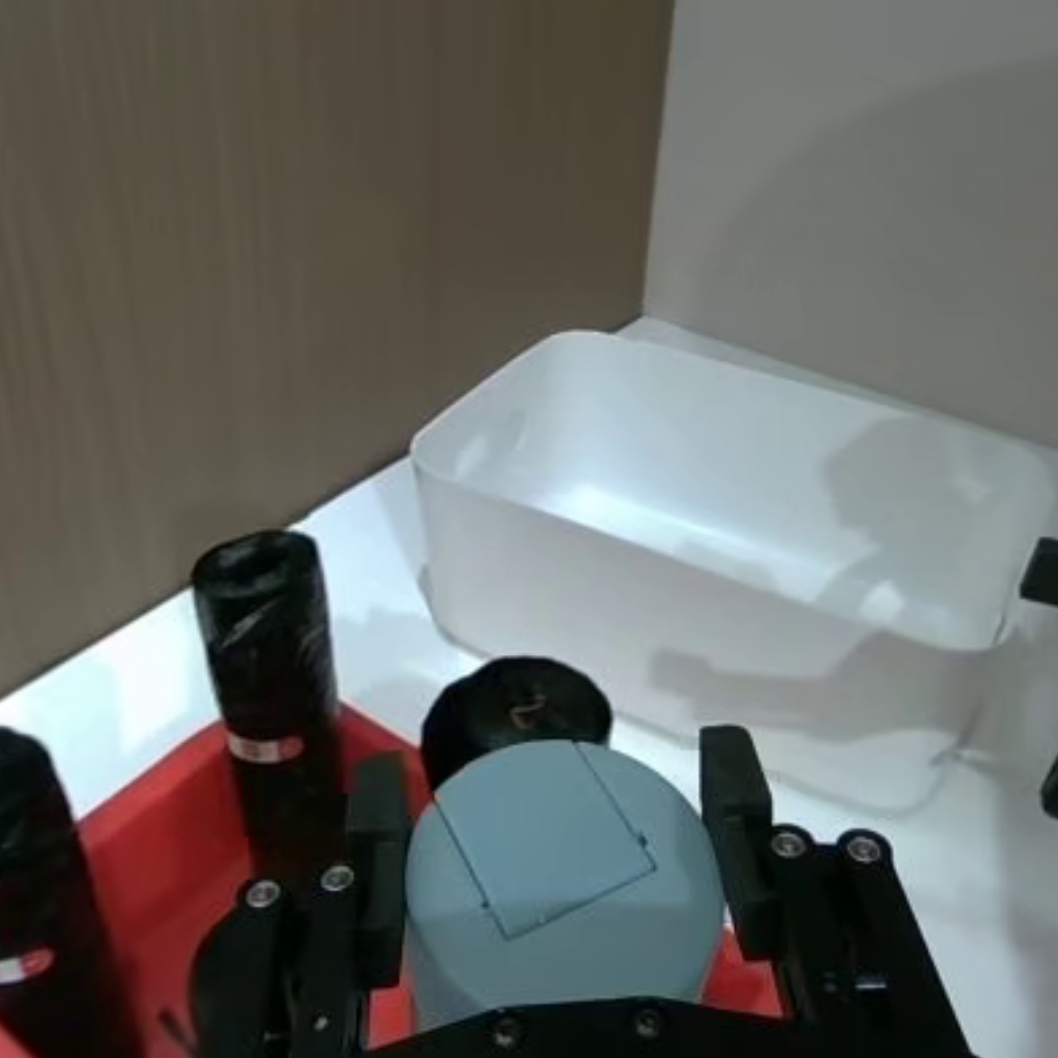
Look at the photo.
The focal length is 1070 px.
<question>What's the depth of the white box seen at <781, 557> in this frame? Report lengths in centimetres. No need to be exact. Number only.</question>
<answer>66</answer>
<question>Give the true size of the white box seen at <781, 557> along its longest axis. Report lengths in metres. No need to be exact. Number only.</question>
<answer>0.34</answer>
